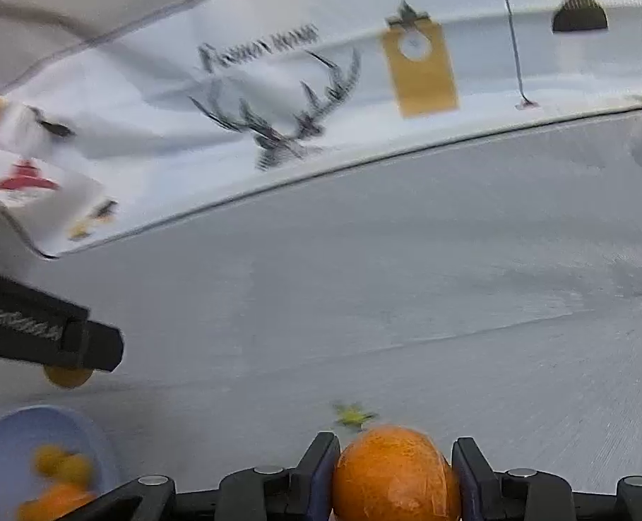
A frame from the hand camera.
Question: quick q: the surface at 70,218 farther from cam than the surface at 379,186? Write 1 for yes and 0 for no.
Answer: 1

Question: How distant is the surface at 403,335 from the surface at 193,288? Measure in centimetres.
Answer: distance from the surface at 193,288 to the surface at 403,335 is roughly 18.4 centimetres

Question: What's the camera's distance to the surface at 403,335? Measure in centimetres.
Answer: The surface at 403,335 is at a depth of 33.2 centimetres.

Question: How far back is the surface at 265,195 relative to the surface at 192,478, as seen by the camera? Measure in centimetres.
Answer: Subtracting the depth of the surface at 192,478 from that of the surface at 265,195 gives 18.6 centimetres.

